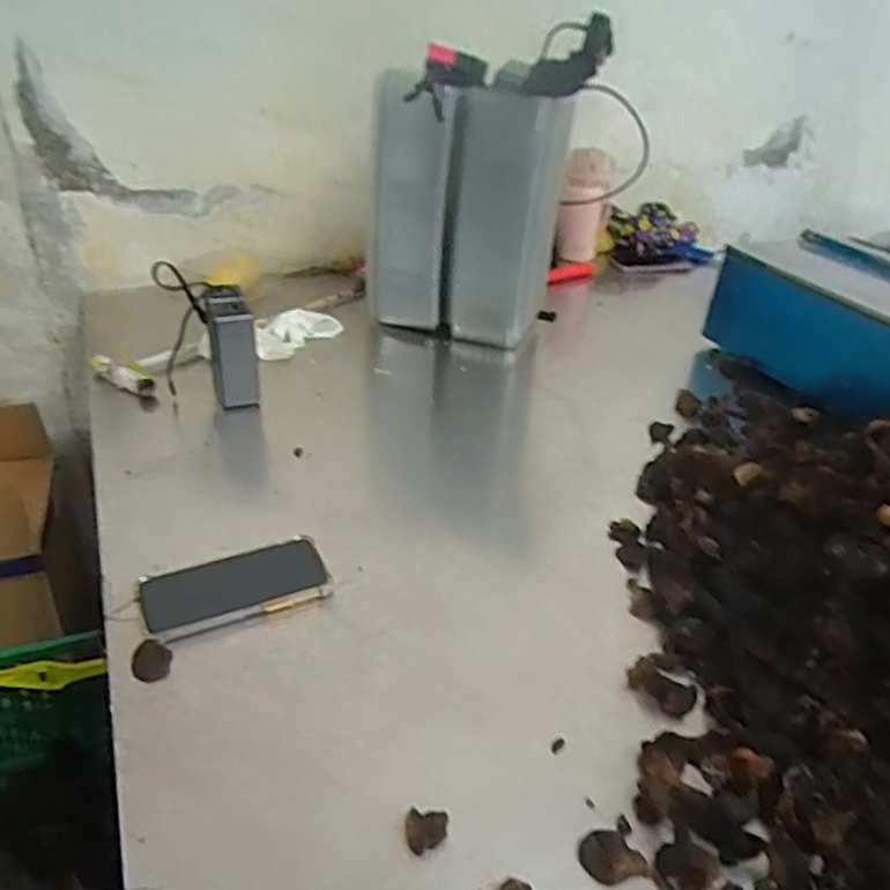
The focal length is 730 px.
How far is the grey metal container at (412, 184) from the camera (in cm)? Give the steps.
Edges: (412, 72), (392, 326)
Actual size across the line of sight ≈ 38.2 cm
Size in pixels = √((412 - 392)² + (326 - 72)²) = 255 px
Distance = focal length · actual size / size in pixels = 730 · 38.2 / 255 = 109.4 cm
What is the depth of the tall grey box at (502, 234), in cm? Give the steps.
Edges: (521, 95), (494, 348)
Actual size across the line of sight ≈ 39.1 cm
Size in pixels = √((521 - 494)² + (348 - 95)²) = 254 px
Distance = focal length · actual size / size in pixels = 730 · 39.1 / 254 = 112.4 cm
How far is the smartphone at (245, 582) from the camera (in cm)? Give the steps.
Edges: (141, 615), (323, 562)
Actual size across the line of sight ≈ 17.5 cm
Size in pixels = √((323 - 141)² + (615 - 562)²) = 190 px
Distance = focal length · actual size / size in pixels = 730 · 17.5 / 190 = 67.2 cm
